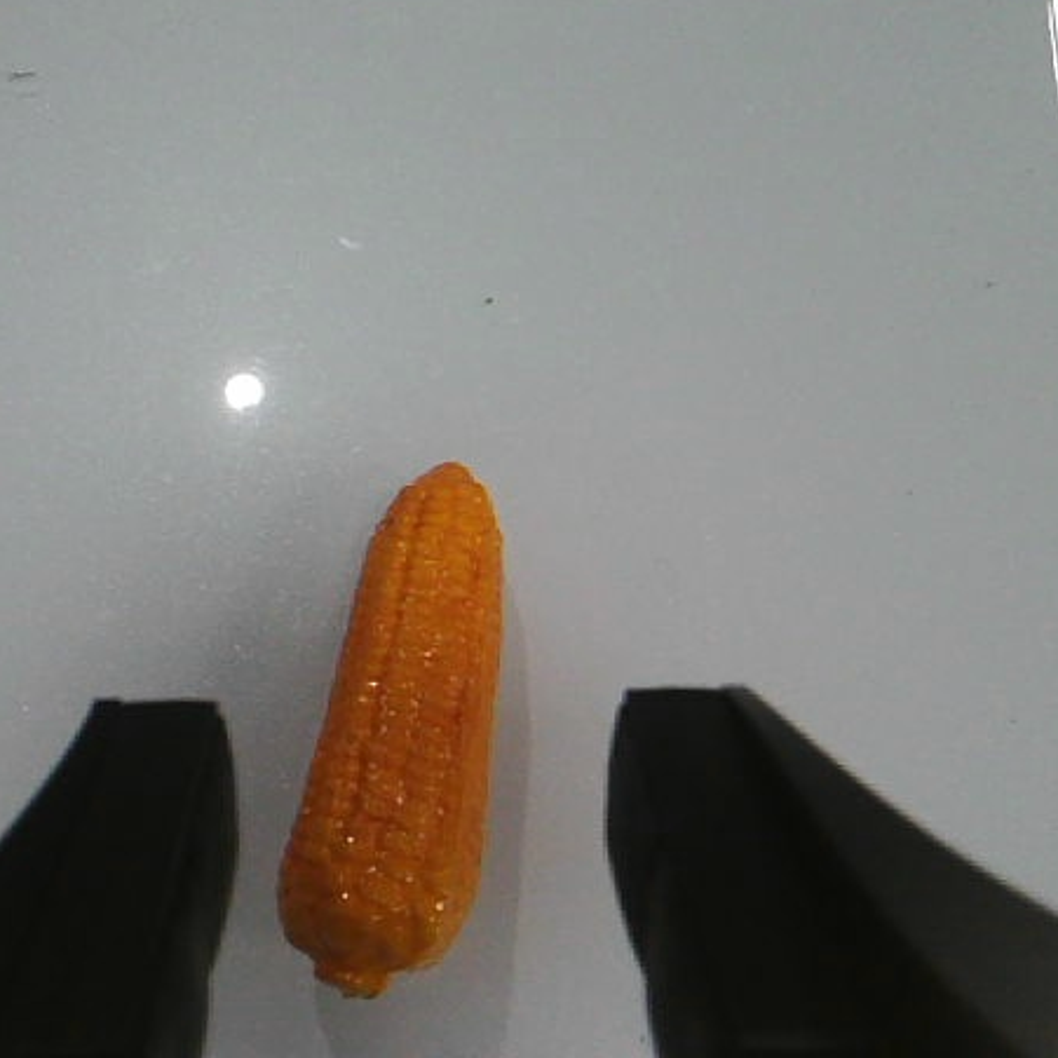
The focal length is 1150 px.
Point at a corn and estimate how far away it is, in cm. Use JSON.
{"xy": [388, 836], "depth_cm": 25.2}
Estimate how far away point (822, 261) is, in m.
0.387
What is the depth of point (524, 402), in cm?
36.6
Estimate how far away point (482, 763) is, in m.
0.278
